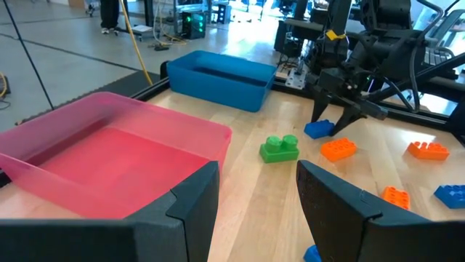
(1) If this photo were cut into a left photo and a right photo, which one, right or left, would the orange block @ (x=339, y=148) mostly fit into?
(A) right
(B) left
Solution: A
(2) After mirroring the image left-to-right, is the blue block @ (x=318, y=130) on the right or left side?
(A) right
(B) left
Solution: B
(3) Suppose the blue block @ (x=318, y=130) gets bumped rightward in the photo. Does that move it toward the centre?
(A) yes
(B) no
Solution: B
